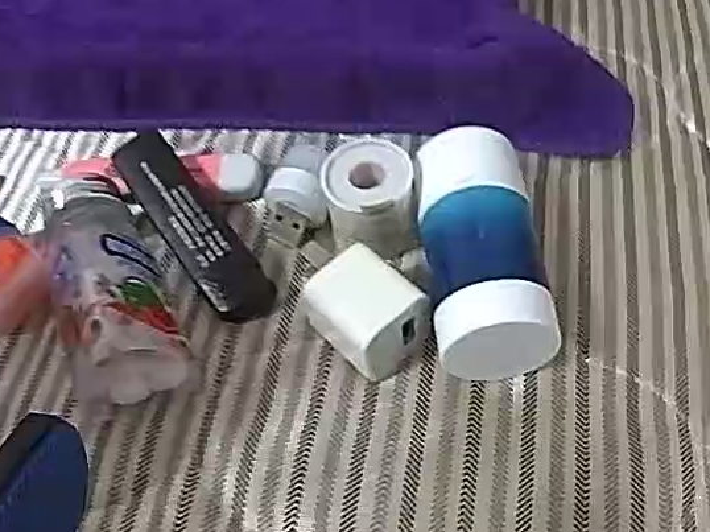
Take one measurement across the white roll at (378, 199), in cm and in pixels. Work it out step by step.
Actual span ≈ 2.8 cm
Opposite edges: (326, 199), (415, 199)
Span in the image = 415 - 326 = 89 px
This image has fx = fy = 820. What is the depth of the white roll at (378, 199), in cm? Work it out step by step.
Distance from the camera = focal length * actual span / span in the image = 820 * 2.8 / 89 = 25.8 cm
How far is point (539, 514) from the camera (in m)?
0.21
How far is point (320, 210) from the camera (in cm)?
27.3
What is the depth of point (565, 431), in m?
0.23
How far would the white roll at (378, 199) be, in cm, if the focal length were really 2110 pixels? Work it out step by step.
Distance from the camera = focal length * actual span / span in the image = 2110 * 2.8 / 89 = 66.4 cm
